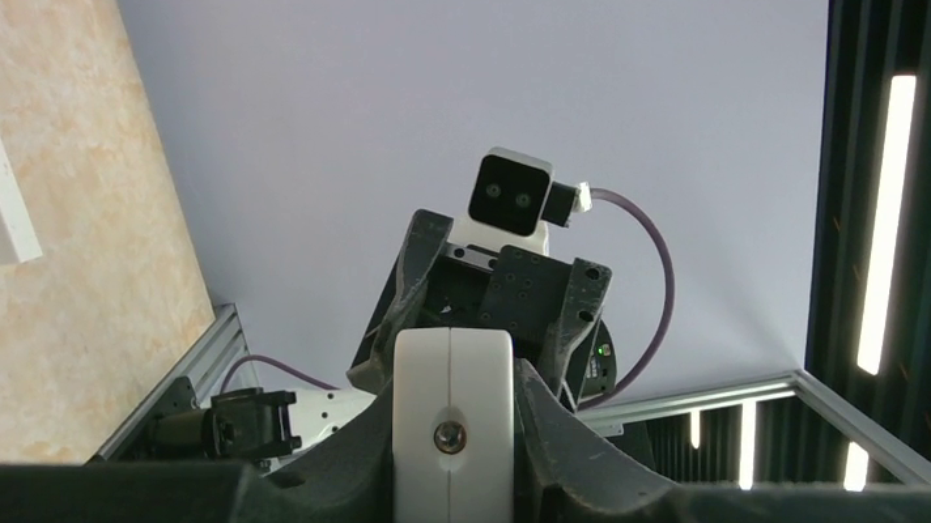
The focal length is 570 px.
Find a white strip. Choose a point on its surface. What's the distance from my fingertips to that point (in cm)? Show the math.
Where the fingertips would meet: pixel (466, 370), depth ≈ 14.9 cm
White strip: pixel (902, 90), depth ≈ 204.4 cm
Ahead = object depth - fingertip depth = 204.4 - 14.9 = 189.5 cm
Right of the fingertips ≈ 159.7 cm
Down from the fingertips ≈ -77.4 cm
Total distance = √(ahead² + right² + down²) = √(189.5² + 159.7² + (-77.4)²) = 259.6 cm
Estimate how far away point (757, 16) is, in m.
0.79
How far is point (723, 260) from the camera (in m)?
0.91
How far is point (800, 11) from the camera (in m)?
0.79
